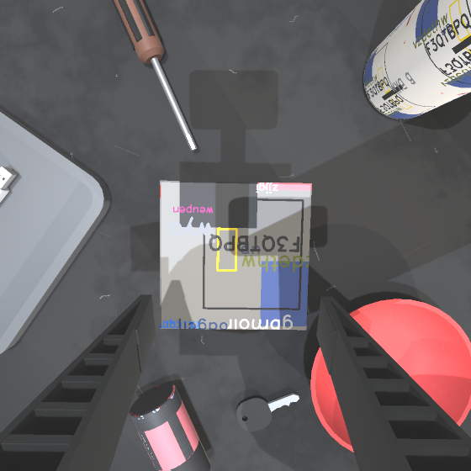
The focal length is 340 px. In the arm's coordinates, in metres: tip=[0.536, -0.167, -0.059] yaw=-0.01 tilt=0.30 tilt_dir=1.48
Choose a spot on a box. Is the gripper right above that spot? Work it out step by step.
Box: pixel (234, 255)
Where the gripper would land: (234, 291)
Error right in the picture ≈ 0.000 m
Error up in the picture ≈ 0.018 m
Picture right, in the arm's axes = (cos(yaw), sin(yaw)) = (cos(-0.01), sin(-0.01)) = (1.000, -0.010)
Picture up, in the arm's axes = (-sin(yaw), cos(yaw)) = (0.010, 1.000)
Move = error right × picture right + error up × picture up = 0.000 × (1.000, -0.010) + 0.018 × (0.010, 1.000) = (0.000, 0.018) m
Target = tip + move = (0.536, -0.167) + (0.000, 0.018) = (0.536, -0.149) m
Distance to move = √(0.000² + 0.018²) = 0.018 m
Lined up (within 0.02 m)? 0.018 < 0.02, so yes
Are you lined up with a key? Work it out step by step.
Key: pixel (260, 410)
Where the gripper would land: (234, 291)
Error right in the picture ≈ 0.021 m
Error up in the picture ≈ -0.106 m
Picture right, in the arm's axes = (cos(yaw), sin(yaw)) = (cos(-0.01), sin(-0.01)) = (1.000, -0.010)
Picture up, in the arm's axes = (-sin(yaw), cos(yaw)) = (0.010, 1.000)
Move = error right × picture right + error up × picture up = 0.021 × (1.000, -0.010) + (-0.106) × (0.010, 1.000) = (0.020, -0.106) m
Target = tip + move = (0.536, -0.167) + (0.020, -0.106) = (0.556, -0.273) m
Distance to move = √(0.020² + (-0.106)²) = 0.108 m
Lined up (within 0.02 m)? 0.108 ≥ 0.02, so no
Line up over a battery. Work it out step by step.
Battery: pixel (168, 431)
Where the gripper would land: (234, 291)
Error right in the picture ≈ -0.040 m
Error up in the picture ≈ -0.100 m
Picture right, in the arm's axes = (cos(yaw), sin(yaw)) = (cos(-0.01), sin(-0.01)) = (1.000, -0.010)
Picture up, in the arm's axes = (-sin(yaw), cos(yaw)) = (0.010, 1.000)
Move = error right × picture right + error up × picture up = -0.040 × (1.000, -0.010) + (-0.100) × (0.010, 1.000) = (-0.041, -0.100) m
Target = tip + move = (0.536, -0.167) + (-0.041, -0.100) = (0.495, -0.267) m
Distance to move = √((-0.041)² + (-0.100)²) = 0.108 m
Already lined up (within 0.02 m)? 0.108 ≥ 0.02, so no
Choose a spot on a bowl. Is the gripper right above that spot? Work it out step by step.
Bowl: pixel (415, 350)
Where the gripper would land: (234, 291)
Error right in the picture ≈ 0.131 m
Error up in the picture ≈ -0.060 m
Picture right, in the arm's axes = (cos(yaw), sin(yaw)) = (cos(-0.01), sin(-0.01)) = (1.000, -0.010)
Picture up, in the arm's axes = (-sin(yaw), cos(yaw)) = (0.010, 1.000)
Move = error right × picture right + error up × picture up = 0.131 × (1.000, -0.010) + (-0.060) × (0.010, 1.000) = (0.130, -0.061) m
Target = tip + move = (0.536, -0.167) + (0.130, -0.061) = (0.666, -0.228) m
Distance to move = √(0.130² + (-0.061)²) = 0.144 m
Lined up (within 0.02 m)? 0.144 ≥ 0.02, so no
